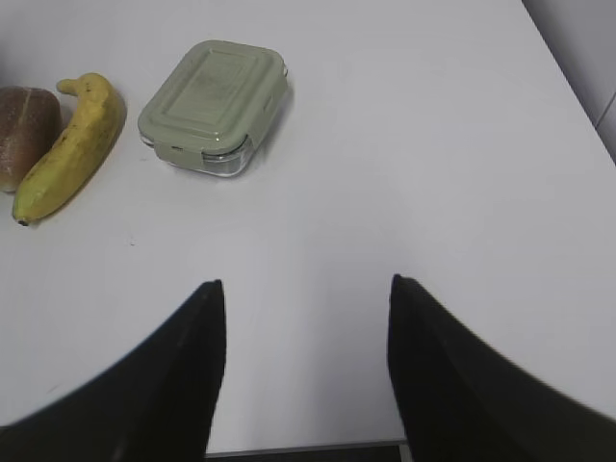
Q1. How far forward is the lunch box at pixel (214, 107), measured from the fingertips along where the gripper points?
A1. 12.5 inches.

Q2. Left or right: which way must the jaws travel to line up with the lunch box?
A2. Left.

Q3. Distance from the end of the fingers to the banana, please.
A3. 15.1 inches.

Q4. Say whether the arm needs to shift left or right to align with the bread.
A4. Left.

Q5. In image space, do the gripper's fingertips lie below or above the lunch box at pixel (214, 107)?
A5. Below.

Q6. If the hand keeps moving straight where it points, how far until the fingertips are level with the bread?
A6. 12.7 inches.

